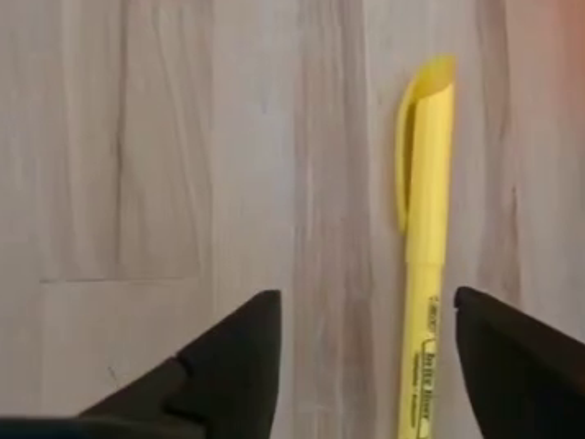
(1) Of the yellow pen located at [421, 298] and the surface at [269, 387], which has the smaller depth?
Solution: the surface at [269, 387]
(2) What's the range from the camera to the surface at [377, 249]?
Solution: 14.9 centimeters
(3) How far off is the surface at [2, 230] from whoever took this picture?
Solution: 14.0 centimeters
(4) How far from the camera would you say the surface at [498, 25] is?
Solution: 15.9 centimeters
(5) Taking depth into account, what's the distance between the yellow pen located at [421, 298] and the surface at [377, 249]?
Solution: 1.8 centimeters
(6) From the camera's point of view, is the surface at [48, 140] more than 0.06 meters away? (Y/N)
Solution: Y
